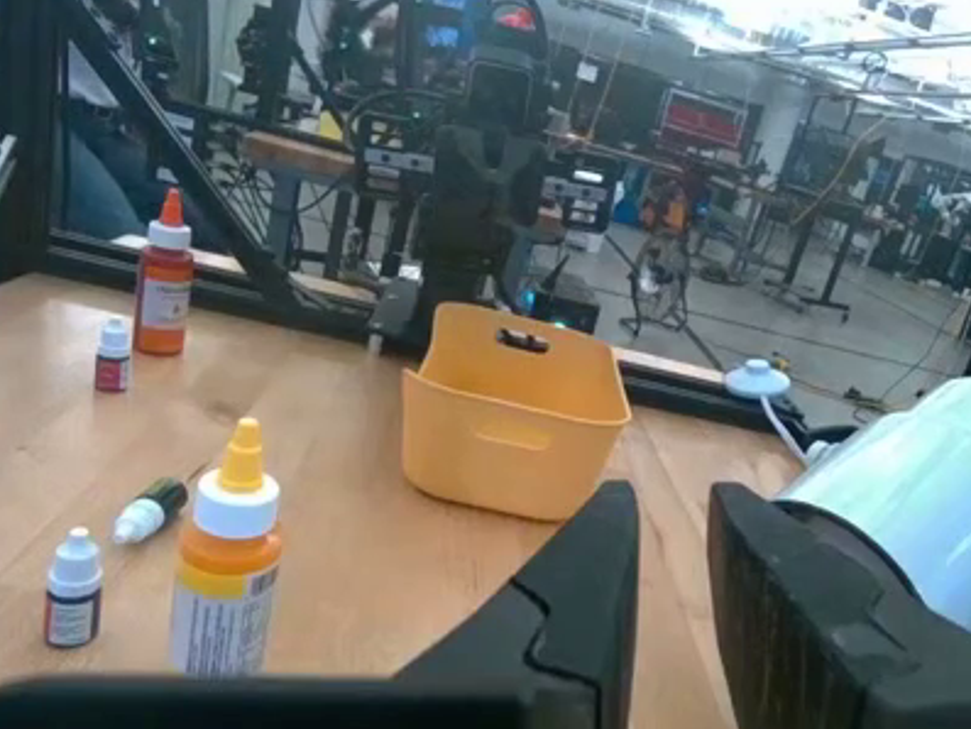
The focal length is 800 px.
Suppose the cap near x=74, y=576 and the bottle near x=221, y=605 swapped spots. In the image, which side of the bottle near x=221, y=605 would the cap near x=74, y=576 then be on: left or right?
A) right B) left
A) right

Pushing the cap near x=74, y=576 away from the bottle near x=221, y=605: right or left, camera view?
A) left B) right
A) left

